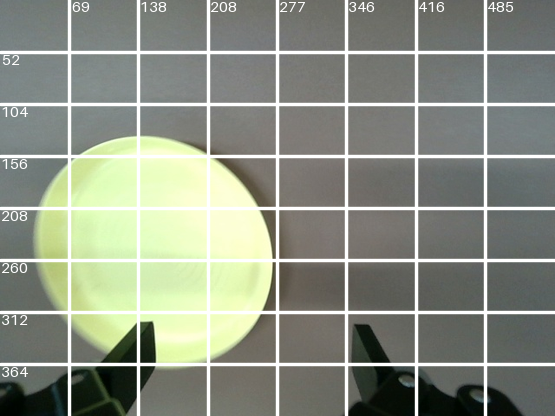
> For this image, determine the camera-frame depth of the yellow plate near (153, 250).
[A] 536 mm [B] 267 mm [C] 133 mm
[B]
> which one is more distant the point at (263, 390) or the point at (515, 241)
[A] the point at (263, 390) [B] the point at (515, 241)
[A]
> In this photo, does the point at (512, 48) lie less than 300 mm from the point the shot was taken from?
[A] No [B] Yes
[B]
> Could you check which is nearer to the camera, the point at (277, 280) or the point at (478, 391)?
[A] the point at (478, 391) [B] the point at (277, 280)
[A]
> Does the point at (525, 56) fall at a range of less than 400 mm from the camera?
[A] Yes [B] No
[A]
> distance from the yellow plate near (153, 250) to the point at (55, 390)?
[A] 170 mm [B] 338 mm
[A]
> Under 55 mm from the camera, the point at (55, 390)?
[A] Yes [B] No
[B]
